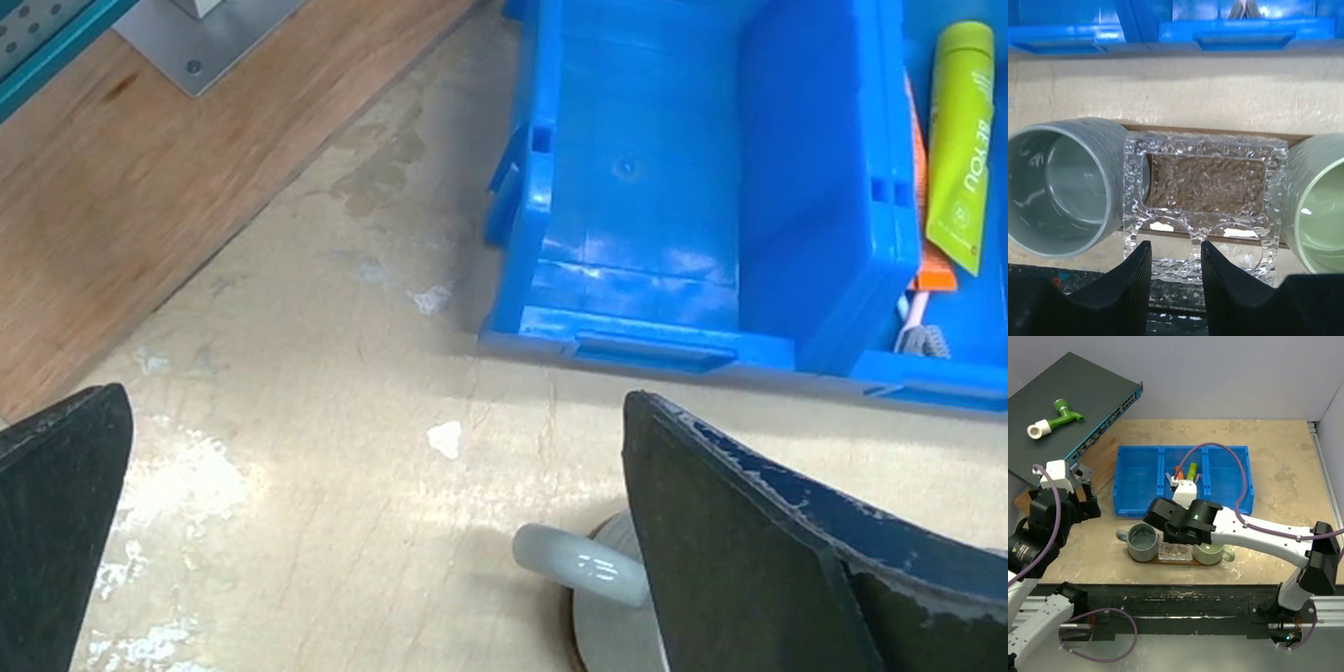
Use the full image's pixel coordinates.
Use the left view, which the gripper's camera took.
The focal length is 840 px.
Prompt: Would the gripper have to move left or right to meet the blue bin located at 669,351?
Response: right

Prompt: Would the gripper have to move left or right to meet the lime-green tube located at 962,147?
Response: right

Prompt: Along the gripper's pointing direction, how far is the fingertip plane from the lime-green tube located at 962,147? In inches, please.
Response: 10.2

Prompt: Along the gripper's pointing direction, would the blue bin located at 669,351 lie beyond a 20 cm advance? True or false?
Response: false

